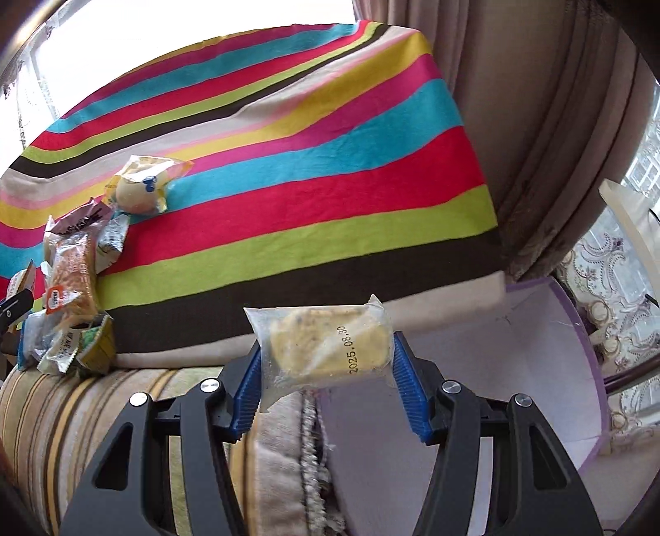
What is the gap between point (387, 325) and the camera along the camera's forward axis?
0.391ft

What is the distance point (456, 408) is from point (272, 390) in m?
0.07

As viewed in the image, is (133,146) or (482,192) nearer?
(482,192)

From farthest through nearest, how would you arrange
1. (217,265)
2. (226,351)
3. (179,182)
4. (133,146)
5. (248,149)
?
(133,146) > (248,149) > (179,182) > (217,265) > (226,351)

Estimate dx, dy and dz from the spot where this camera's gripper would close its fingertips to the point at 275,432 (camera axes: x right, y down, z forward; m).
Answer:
(-0.037, 0.065, 0.008)

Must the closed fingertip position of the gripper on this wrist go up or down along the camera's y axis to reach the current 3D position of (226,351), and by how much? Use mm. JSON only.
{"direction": "down", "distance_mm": 21}

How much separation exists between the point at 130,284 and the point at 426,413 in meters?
0.26

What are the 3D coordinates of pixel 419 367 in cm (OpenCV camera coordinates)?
(3.4, 3.6, 8.9)

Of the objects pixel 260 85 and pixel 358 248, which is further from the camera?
pixel 260 85

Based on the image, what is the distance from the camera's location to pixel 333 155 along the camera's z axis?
0.28 m

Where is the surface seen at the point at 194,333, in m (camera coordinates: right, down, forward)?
(-0.106, 0.046, 0.173)

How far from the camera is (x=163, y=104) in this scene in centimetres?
36.4

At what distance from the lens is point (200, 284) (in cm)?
19.6

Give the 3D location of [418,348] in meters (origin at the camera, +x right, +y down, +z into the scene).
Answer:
(0.111, 0.095, 0.301)

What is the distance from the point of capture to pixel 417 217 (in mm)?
233

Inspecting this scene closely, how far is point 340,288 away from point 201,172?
0.24 m

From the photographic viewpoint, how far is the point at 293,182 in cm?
26.0

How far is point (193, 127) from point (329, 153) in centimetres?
28.0

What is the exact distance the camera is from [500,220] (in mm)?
749

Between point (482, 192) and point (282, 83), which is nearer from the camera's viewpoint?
point (482, 192)

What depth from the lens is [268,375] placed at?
0.10 m

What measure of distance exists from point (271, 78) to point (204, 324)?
0.45m

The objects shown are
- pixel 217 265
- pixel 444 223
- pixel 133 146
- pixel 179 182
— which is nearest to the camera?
pixel 217 265

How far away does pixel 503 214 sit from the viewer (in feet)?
2.39

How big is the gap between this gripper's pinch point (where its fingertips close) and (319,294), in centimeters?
6.7

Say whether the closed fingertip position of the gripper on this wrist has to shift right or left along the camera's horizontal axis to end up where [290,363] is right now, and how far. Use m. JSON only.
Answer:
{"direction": "left", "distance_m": 0.018}

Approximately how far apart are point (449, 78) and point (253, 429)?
0.60m
